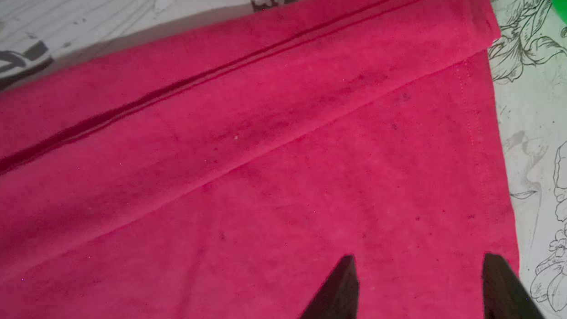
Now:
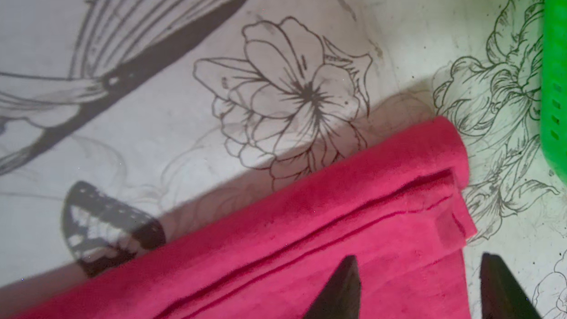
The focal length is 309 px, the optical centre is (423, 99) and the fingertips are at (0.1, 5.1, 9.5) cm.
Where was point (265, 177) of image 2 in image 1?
out of view
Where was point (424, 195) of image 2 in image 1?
out of view
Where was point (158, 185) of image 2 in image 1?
out of view
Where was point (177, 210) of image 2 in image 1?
out of view
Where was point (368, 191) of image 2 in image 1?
out of view
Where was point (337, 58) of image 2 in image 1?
out of view
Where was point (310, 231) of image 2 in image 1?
out of view
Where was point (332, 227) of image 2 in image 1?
out of view
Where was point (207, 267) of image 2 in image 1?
[324, 9]
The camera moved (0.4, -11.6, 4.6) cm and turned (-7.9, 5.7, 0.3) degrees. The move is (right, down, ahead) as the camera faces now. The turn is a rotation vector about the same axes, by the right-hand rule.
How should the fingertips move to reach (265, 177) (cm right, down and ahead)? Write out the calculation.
In image 1: out of view, so can't triangulate
Depth by eye ≈ 11.4 cm
Right of the camera ≈ -5.8 cm
Down from the camera ≈ 2.7 cm
Offset = (right, down, depth) - fingertips = (-5.8, 2.7, 11.4) - (0.1, 5.1, 9.5) = (-5.9, -2.4, 1.9) cm
Would the fingertips close on that exact spot? no
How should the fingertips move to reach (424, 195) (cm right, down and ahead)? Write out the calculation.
In image 1: out of view, so can't triangulate
Depth by eye ≈ 11.7 cm
Right of the camera ≈ 0.0 cm
Down from the camera ≈ 3.4 cm
Offset = (right, down, depth) - fingertips = (0.0, 3.4, 11.7) - (0.1, 5.1, 9.5) = (-0.1, -1.7, 2.2) cm
Would the fingertips close on that exact spot? no
